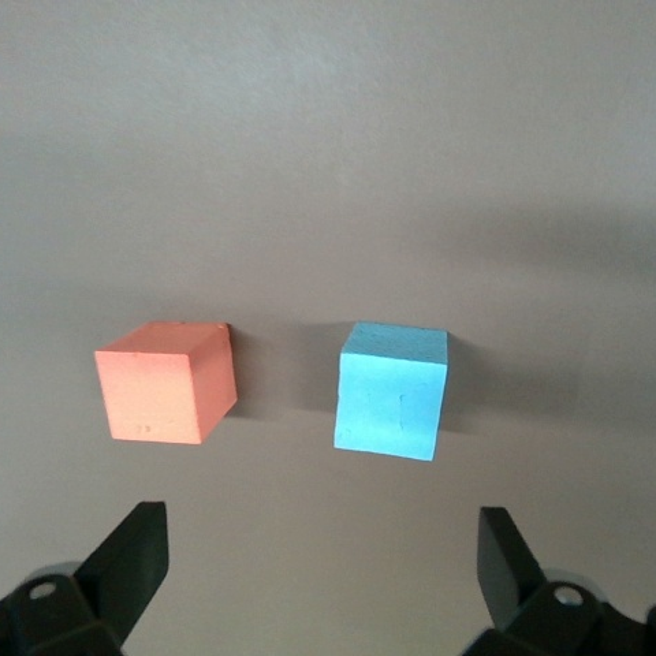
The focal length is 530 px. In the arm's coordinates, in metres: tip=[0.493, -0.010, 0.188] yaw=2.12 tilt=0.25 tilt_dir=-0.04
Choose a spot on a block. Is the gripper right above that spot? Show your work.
Block: pixel (168, 388)
Spot straight below the gripper: (373, 373)
Offset right in the image ~ -0.121 m
Offset up in the image ~ -0.014 m
Image right, in the arm's axes = (cos(yaw), sin(yaw)) = (cos(2.12), sin(2.12)) = (-0.522, 0.853)
Image up, in the arm's axes = (-sin(yaw), cos(yaw)) = (-0.853, -0.522)
Move = offset right * image right + offset up * image up = -0.121 * (-0.522, 0.853) + (-0.014) * (-0.853, -0.522) = (0.075, -0.096) m
Target = tip + move = (0.493, -0.010) + (0.075, -0.096) = (0.568, -0.106) m
Length of the move = sqrt(0.075**2 + (-0.096)**2) = 0.122 m
Lined up (within 0.02 m)? 0.122 >= 0.02, so no
